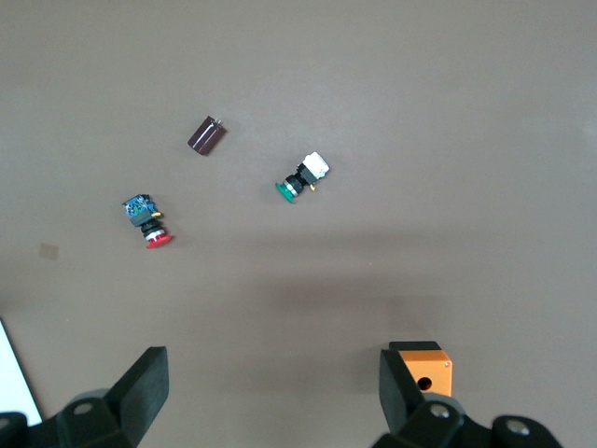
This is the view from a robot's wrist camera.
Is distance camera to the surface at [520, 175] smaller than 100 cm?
yes
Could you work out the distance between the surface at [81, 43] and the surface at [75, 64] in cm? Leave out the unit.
3.2
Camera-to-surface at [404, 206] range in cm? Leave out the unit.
54.3
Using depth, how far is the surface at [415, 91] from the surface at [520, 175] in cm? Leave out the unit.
20.2
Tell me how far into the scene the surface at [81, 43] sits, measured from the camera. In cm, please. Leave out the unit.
52.5
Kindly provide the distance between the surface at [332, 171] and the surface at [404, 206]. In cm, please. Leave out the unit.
12.1
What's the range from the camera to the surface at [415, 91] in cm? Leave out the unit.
52.0
